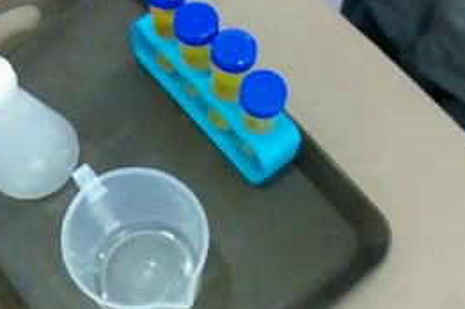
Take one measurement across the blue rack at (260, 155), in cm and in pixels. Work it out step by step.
Real size ≈ 17.4 cm
Edge pixels: (140, 19), (284, 164)
Apparent size = √((284 - 140)² + (164 - 19)²) = 204 px
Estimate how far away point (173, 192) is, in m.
0.432
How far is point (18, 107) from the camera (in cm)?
45.4
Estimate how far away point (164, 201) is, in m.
0.451
